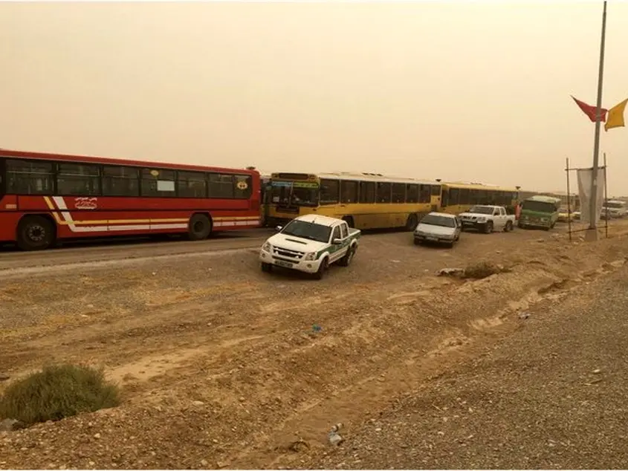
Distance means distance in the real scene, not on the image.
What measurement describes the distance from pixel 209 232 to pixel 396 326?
43.2ft

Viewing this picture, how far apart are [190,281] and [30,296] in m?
3.69

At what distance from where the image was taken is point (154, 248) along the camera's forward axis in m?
17.5

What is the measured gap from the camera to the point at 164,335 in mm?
8740

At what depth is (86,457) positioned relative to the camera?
4.54m

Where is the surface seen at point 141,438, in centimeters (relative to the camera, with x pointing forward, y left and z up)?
(500, 170, -201)

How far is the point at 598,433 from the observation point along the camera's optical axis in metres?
4.89

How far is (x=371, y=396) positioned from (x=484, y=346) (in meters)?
3.42

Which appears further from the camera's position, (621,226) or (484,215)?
(621,226)

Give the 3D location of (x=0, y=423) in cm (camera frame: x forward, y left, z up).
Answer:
(536, 329, -197)

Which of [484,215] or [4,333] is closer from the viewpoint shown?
[4,333]

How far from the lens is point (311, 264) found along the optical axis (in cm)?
1410

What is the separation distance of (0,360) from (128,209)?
11481 mm

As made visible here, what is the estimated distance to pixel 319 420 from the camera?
20.4 ft

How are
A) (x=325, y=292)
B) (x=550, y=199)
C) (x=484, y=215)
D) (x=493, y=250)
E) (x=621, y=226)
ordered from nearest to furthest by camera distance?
1. (x=325, y=292)
2. (x=493, y=250)
3. (x=484, y=215)
4. (x=550, y=199)
5. (x=621, y=226)

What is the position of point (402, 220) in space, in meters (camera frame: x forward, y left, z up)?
(29.10, -5.18, 0.89)

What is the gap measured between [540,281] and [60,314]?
13.8 m

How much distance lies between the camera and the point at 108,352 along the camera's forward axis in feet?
25.2

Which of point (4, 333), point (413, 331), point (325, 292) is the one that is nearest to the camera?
point (4, 333)

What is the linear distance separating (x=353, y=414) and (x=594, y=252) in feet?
65.1

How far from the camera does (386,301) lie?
1216 cm

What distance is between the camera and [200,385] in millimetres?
6226

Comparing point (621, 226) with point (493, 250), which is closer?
point (493, 250)
